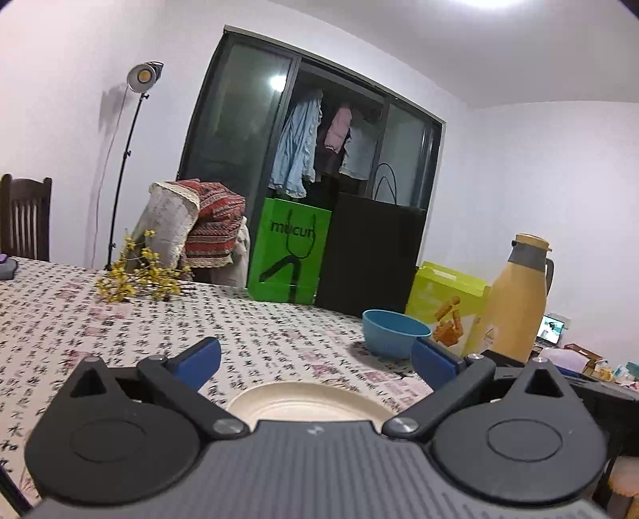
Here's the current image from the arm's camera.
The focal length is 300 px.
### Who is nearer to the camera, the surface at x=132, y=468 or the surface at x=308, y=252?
The surface at x=132, y=468

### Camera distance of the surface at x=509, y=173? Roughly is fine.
249 centimetres

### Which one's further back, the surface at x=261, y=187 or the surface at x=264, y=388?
The surface at x=261, y=187

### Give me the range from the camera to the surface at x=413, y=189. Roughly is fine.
298 centimetres

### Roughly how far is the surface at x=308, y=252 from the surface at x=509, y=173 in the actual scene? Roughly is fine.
274 centimetres

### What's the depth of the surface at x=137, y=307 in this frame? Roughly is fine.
54 centimetres

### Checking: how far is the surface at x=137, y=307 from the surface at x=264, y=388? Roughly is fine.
38 centimetres

